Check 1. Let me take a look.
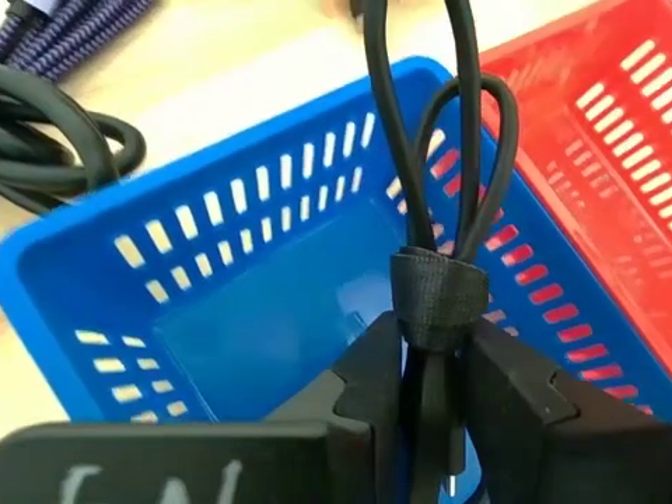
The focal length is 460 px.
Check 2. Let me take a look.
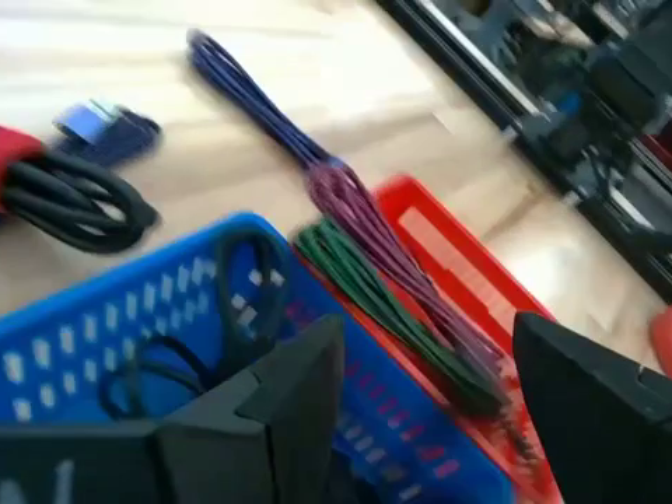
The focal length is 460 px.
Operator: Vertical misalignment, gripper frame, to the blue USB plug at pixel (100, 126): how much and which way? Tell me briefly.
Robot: 4 cm up relative to the gripper axis.
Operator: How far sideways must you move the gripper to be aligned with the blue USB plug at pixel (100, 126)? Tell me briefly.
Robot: Roughly 16 cm left.
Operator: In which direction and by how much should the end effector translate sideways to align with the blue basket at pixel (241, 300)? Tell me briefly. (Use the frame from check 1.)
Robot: 6 cm left.
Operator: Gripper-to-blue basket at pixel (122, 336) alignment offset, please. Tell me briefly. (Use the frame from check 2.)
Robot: You'd go 11 cm left and 3 cm down.
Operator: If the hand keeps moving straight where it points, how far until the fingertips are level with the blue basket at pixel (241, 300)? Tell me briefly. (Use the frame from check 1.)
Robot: About 3 cm along the axis.
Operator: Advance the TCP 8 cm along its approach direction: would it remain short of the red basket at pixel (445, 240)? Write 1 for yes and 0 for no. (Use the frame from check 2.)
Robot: 1
